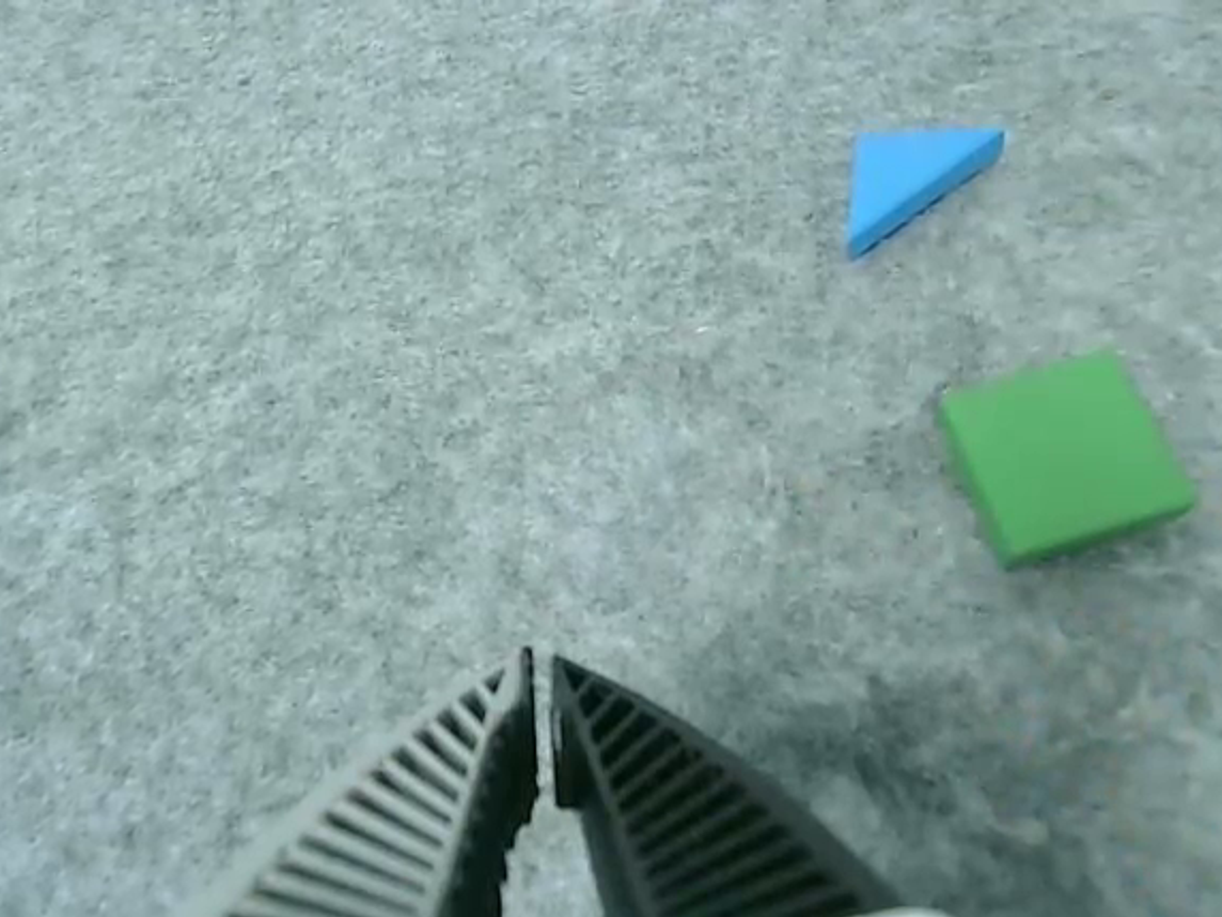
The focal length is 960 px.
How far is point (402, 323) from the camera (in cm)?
24.5
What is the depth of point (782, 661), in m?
0.183
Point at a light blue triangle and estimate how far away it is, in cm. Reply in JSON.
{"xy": [906, 172], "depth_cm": 22.8}
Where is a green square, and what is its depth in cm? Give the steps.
Pixel: (1062, 454)
Edges: (966, 484), (1156, 425)
Size in pixels = sqrt((1156 - 966)^2 + (484 - 425)^2) = 199 px
Physical size: about 3.6 cm
Distance from the camera = focal length * physical size / size in pixels = 960 * 3.6 / 199 = 17.4 cm
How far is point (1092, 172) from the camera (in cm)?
23.1
